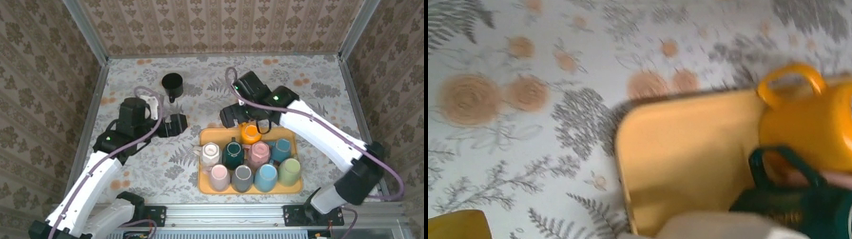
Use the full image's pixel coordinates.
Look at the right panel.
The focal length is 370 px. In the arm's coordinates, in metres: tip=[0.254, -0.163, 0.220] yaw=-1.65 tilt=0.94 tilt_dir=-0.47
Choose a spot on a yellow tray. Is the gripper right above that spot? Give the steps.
Yellow tray: at (682, 144)
Going straight down, the gripper lands at: (538, 236)
Error right in the picture: about 0.115 m
Error up in the picture: about 0.077 m
Picture right, in the arm's axes = (cos(yaw), sin(yaw)) = (cos(-1.65), sin(-1.65)) = (-0.079, -0.997)
Picture up, in the arm's axes = (-sin(yaw), cos(yaw)) = (0.997, -0.079)
Move = error right * picture right + error up * picture up = 0.115 * (-0.079, -0.997) + 0.077 * (0.997, -0.079) = (0.068, -0.121) m
New position = tip + move = (0.254, -0.163) + (0.068, -0.121) = (0.322, -0.284) m
Length of the move = sqrt(0.068^2 + (-0.121)^2) = 0.139 m
Lined up (within 0.02 m)? 0.139 >= 0.02, so no
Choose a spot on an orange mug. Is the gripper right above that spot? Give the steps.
Orange mug: at (825, 122)
Going straight down, the gripper lands at: (538, 236)
Error right in the picture: about 0.209 m
Error up in the picture: about 0.087 m
Picture right, in the arm's axes = (cos(yaw), sin(yaw)) = (cos(-1.65), sin(-1.65)) = (-0.079, -0.997)
Picture up, in the arm's axes = (-sin(yaw), cos(yaw)) = (0.997, -0.079)
Move = error right * picture right + error up * picture up = 0.209 * (-0.079, -0.997) + 0.087 * (0.997, -0.079) = (0.070, -0.215) m
New position = tip + move = (0.254, -0.163) + (0.070, -0.215) = (0.324, -0.378) m
Length of the move = sqrt(0.070^2 + (-0.215)^2) = 0.226 m
Lined up (within 0.02 m)? 0.226 >= 0.02, so no
